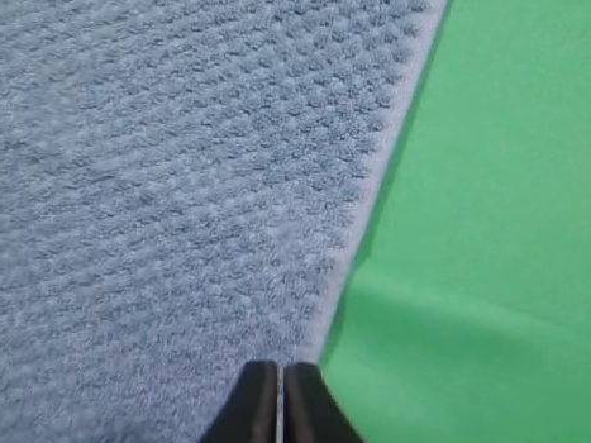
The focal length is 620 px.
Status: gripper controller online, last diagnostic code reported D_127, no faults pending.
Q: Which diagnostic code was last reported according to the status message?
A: The last reported diagnostic code was D_127.
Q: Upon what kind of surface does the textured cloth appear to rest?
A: A smooth green surface
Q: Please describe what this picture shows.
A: The picture shows a textured greyish-blue cloth lying beside a smooth green material, with the dark tips of a gripper at the bottom edge.
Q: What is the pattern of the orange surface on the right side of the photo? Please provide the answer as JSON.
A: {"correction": "The surface on the right side is green, not orange.", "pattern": "plain"}
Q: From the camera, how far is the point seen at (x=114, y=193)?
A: About 24 cm
